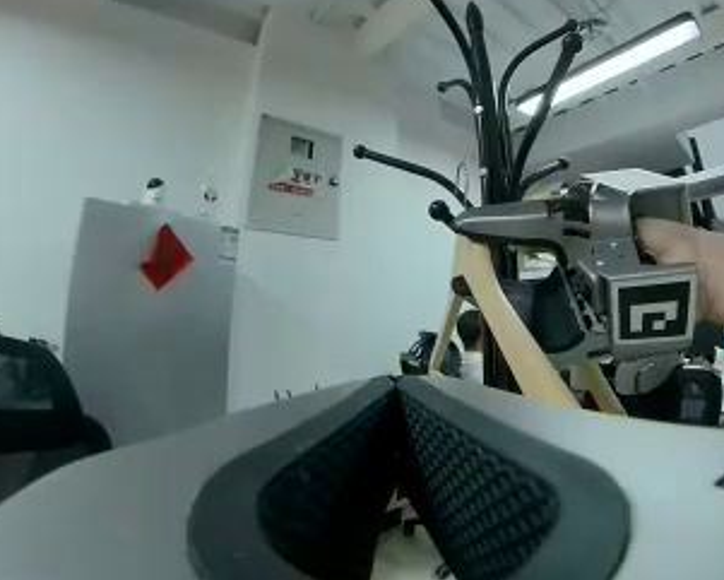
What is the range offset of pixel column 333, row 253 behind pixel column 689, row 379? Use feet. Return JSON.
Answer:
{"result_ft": 3.6}
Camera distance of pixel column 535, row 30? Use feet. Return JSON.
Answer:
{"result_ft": 5.8}
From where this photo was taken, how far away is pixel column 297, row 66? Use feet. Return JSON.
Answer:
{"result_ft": 5.8}
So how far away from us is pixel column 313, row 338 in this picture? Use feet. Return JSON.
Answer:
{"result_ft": 6.0}
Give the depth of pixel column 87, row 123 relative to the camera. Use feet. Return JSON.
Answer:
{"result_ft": 4.5}
